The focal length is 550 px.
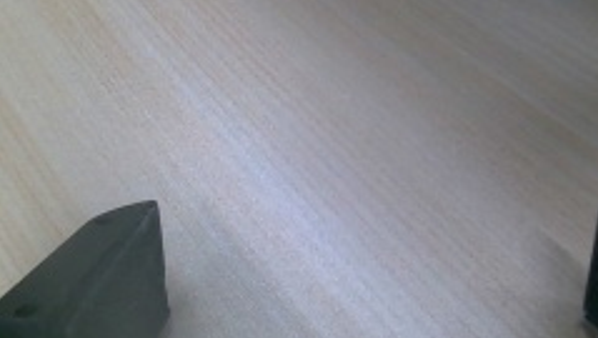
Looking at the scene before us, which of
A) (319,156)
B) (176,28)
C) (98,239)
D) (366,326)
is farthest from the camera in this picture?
(176,28)

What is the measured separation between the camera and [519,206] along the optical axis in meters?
0.110

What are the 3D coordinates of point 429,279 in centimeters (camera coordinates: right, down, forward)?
(2.5, 2.1, 10.3)

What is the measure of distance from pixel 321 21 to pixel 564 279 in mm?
84

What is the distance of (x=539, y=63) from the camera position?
0.129 metres

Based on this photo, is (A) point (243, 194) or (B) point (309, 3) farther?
(B) point (309, 3)

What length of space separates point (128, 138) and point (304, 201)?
43 mm

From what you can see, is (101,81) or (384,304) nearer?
(384,304)

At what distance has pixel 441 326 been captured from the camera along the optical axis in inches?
3.86

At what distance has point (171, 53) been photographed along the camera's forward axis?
13.8cm

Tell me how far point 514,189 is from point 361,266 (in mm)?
37

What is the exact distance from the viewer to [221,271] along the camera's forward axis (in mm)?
107

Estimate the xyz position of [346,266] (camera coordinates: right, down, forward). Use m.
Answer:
(0.009, 0.019, 0.106)

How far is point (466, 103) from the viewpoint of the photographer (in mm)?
124

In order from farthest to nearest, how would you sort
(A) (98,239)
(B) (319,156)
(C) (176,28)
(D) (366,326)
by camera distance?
1. (C) (176,28)
2. (B) (319,156)
3. (D) (366,326)
4. (A) (98,239)

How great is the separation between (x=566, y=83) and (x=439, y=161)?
38 millimetres

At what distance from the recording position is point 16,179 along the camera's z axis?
0.121 meters

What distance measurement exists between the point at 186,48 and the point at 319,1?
0.037m

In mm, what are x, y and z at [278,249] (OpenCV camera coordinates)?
(-4, 16, 109)

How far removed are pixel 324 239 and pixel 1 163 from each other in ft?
0.243

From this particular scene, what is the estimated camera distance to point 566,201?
0.360 ft

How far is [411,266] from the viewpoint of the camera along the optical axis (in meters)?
0.105

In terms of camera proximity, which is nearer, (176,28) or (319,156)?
(319,156)
